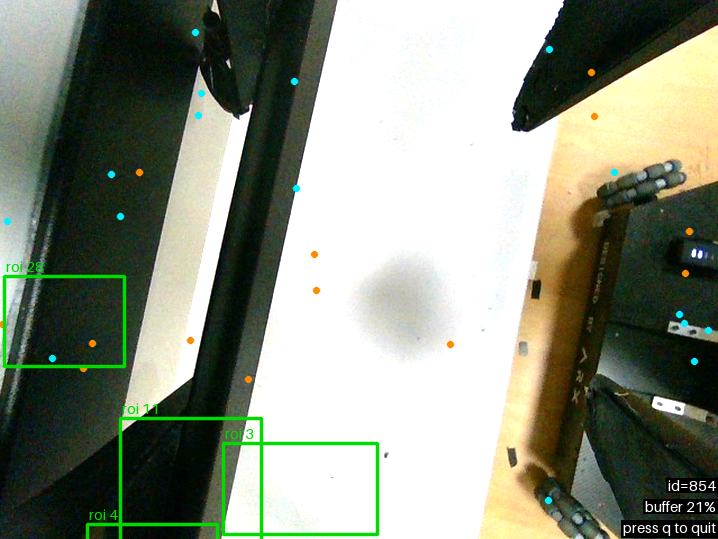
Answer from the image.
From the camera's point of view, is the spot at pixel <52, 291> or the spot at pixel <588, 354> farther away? spot at pixel <588, 354>
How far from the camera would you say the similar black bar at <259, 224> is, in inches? 2.8
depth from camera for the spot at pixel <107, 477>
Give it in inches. 2.6
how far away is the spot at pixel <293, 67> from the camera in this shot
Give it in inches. 2.8
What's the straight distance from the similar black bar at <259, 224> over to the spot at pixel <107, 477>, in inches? 1.7
